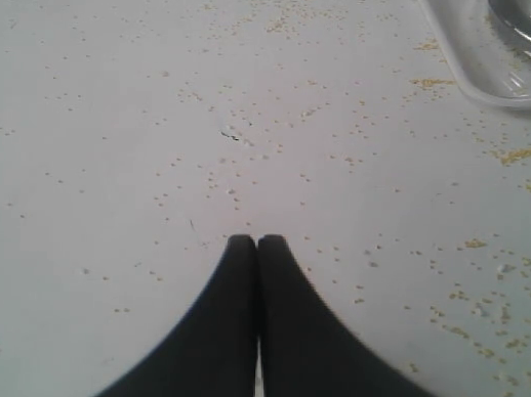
Aim at the white tray @ column 454, row 38 image vertical direction ... Up
the white tray @ column 454, row 38 side relative to gripper (left/right) ... Right
forward gap from fingertips along the tool axis to the white tray @ column 454, row 38 ... 10.6 inches
